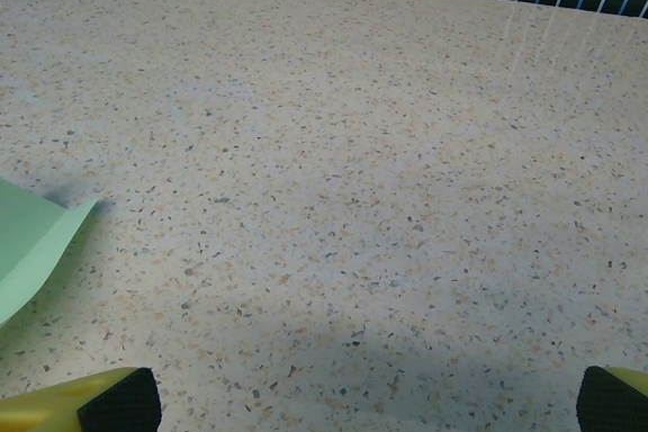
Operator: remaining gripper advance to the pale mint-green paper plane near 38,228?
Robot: Approx. 11.7 centimetres
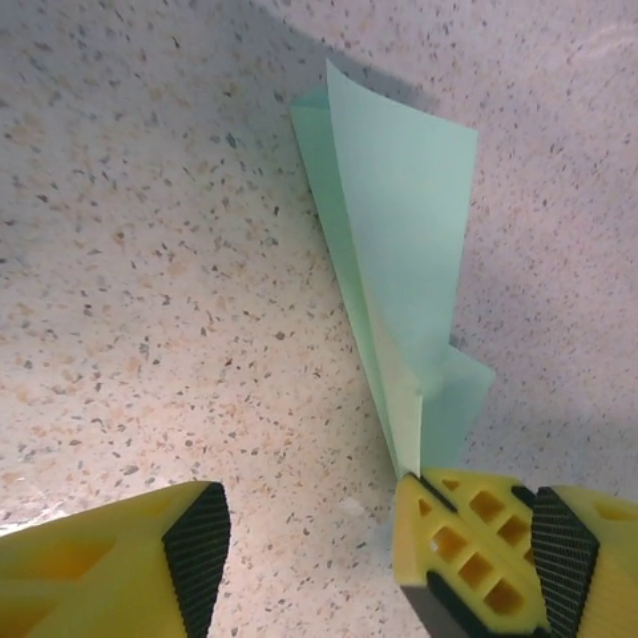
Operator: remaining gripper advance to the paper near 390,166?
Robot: Approx. 16.1 centimetres
